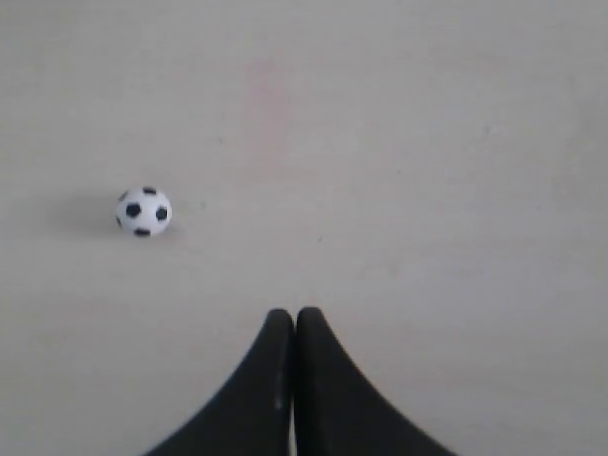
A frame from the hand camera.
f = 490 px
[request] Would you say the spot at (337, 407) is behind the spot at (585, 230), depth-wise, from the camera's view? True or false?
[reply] false
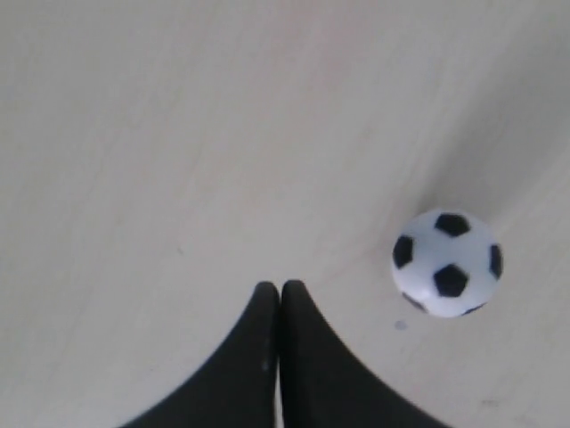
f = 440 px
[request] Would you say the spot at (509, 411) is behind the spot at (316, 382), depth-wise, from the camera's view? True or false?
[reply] true
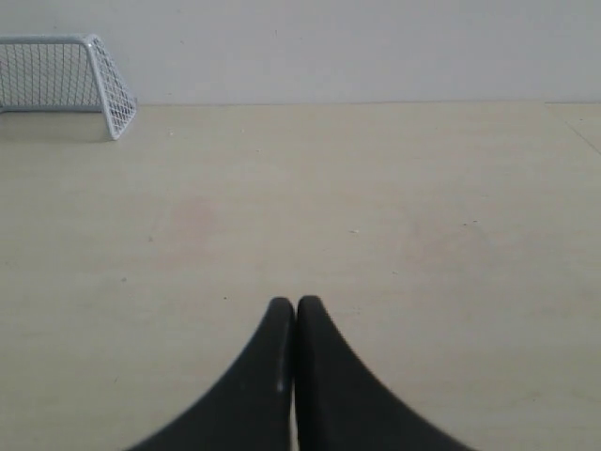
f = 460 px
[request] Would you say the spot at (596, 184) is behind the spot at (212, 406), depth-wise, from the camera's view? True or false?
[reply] true
